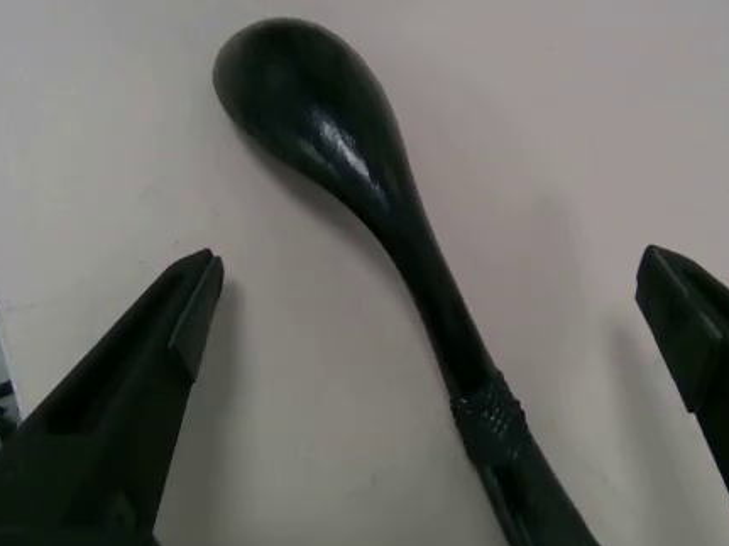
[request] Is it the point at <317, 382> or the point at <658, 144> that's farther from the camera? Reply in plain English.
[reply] That's the point at <658, 144>.
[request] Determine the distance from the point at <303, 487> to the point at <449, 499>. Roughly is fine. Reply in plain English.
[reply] I'd say 4 centimeters.
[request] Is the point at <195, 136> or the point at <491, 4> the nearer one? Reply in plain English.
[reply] The point at <195, 136>, I think.
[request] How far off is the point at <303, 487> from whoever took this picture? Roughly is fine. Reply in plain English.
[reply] The depth is 13 centimeters.
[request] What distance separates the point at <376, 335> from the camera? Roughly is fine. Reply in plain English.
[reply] The camera is 14 centimeters from the point at <376, 335>.
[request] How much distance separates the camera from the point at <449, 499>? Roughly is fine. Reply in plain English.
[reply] 13 centimeters from the camera.
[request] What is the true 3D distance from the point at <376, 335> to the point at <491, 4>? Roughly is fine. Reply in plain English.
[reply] Around 13 centimeters.
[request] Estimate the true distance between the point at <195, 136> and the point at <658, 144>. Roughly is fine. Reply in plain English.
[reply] That's roughly 15 centimeters.
